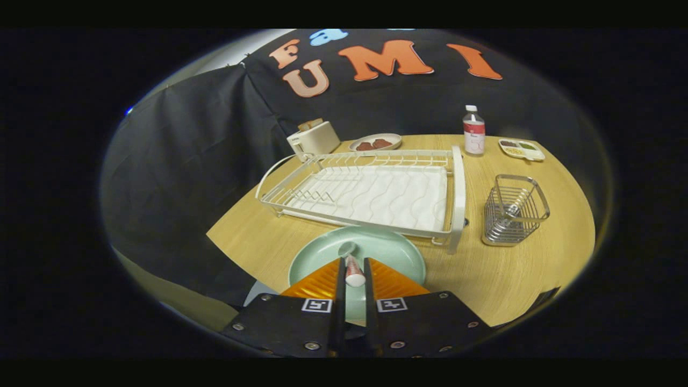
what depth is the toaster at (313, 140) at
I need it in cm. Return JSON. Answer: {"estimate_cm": 60.3}
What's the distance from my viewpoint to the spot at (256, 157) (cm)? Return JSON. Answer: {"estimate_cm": 102.4}
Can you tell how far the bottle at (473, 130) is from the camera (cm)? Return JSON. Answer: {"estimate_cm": 32.9}
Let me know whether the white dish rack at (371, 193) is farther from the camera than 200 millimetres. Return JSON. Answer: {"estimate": true}
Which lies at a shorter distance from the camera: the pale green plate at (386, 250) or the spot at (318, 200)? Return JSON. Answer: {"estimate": "pale green plate at (386, 250)"}
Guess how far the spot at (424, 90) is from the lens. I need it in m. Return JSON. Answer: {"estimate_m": 0.542}
